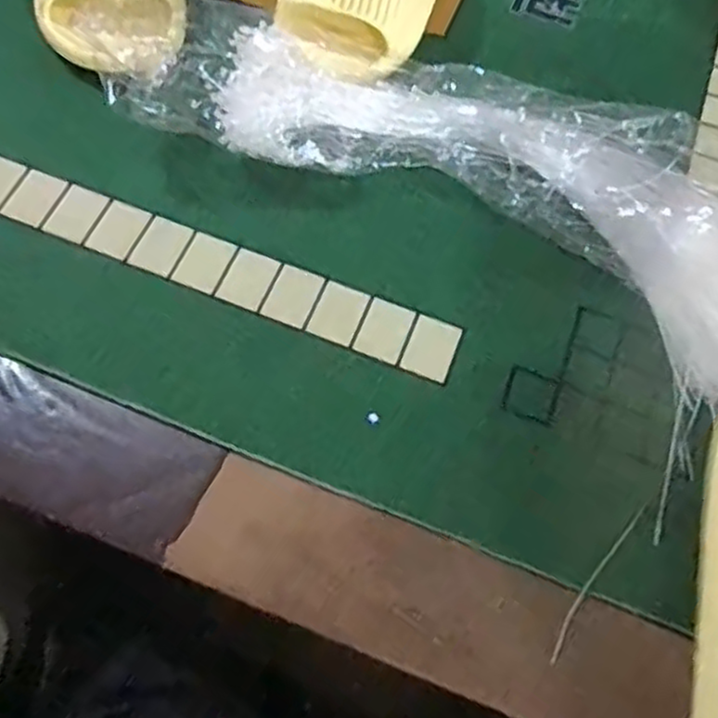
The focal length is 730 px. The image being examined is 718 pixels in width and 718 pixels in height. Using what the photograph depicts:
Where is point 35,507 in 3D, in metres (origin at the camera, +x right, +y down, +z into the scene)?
(-0.180, 0.083, 0.413)

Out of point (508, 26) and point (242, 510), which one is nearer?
point (242, 510)

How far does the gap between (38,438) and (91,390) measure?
0.129 feet

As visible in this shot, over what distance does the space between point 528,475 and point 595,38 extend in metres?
0.370

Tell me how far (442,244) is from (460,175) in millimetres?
48

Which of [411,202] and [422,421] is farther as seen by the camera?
[411,202]

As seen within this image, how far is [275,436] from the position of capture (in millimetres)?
431

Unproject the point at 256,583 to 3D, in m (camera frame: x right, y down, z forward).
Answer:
(-0.056, 0.123, 0.406)

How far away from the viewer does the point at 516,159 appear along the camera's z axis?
1.591 ft

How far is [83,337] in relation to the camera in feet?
1.478

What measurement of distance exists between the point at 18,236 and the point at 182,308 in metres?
0.122

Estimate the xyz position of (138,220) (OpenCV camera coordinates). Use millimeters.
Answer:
(-146, -92, 486)

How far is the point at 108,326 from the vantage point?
1.486 ft

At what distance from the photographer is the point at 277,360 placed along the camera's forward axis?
0.446 m

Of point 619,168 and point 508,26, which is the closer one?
point 619,168

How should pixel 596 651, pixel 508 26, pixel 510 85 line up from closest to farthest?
pixel 596 651 < pixel 510 85 < pixel 508 26

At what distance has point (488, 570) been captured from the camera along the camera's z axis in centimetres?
40.4

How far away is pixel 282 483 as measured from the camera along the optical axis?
0.419 m

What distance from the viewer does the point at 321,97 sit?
0.478 metres

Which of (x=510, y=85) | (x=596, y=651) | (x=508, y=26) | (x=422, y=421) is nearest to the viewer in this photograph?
(x=596, y=651)

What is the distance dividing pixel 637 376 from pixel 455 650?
0.196 m

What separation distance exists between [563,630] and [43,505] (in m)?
0.292

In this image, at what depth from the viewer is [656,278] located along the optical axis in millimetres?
464
